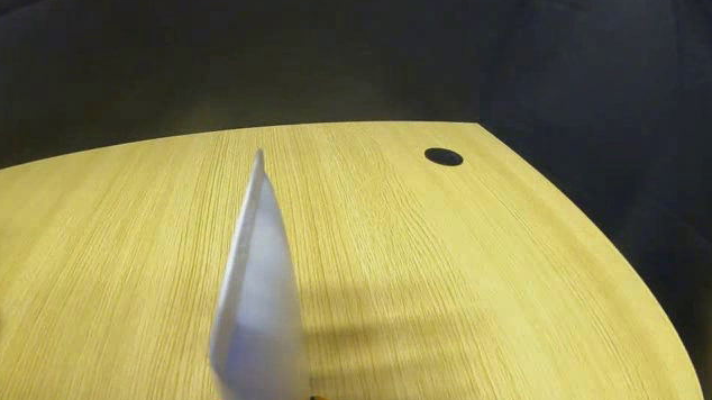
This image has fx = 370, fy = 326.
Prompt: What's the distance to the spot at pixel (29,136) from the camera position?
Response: 40.1 centimetres

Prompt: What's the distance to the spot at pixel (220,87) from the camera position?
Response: 46.2 centimetres

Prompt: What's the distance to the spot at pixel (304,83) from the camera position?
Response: 49.4 centimetres

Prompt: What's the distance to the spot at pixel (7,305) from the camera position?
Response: 20.3 centimetres

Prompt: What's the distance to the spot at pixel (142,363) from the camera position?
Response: 18.9 centimetres

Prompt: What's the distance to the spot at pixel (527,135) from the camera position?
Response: 60.1 centimetres

